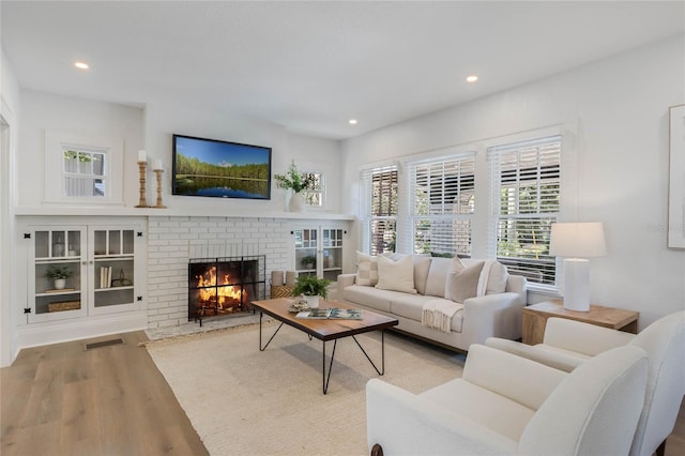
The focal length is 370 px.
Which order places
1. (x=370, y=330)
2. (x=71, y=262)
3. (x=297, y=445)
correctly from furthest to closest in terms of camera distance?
(x=71, y=262) > (x=370, y=330) > (x=297, y=445)

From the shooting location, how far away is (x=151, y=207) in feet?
14.4

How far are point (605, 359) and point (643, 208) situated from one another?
2.51m

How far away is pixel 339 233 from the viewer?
6195 mm

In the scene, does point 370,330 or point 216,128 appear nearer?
point 370,330

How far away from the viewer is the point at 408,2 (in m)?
2.40

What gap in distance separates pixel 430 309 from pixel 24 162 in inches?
181

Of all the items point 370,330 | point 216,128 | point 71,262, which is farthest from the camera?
point 216,128

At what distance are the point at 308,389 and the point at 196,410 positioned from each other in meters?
0.80

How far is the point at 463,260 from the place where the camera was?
4.00m

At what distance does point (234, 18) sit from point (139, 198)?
111 inches

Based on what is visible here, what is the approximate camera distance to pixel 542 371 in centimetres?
177

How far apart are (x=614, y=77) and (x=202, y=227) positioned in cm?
462

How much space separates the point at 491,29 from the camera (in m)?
2.73

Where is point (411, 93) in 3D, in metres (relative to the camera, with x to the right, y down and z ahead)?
(0.77, -1.49, 4.09)

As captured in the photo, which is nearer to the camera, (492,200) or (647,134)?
(647,134)

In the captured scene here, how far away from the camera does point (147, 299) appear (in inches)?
174

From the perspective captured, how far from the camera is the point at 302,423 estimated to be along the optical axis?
2.34m

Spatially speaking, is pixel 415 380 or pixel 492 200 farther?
pixel 492 200

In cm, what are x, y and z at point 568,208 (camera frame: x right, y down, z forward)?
(211, -18, 343)

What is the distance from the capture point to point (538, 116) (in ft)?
12.0

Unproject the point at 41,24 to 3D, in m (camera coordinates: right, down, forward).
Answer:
(-2.21, -1.50, 2.70)

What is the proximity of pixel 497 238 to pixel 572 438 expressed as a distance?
3372 millimetres
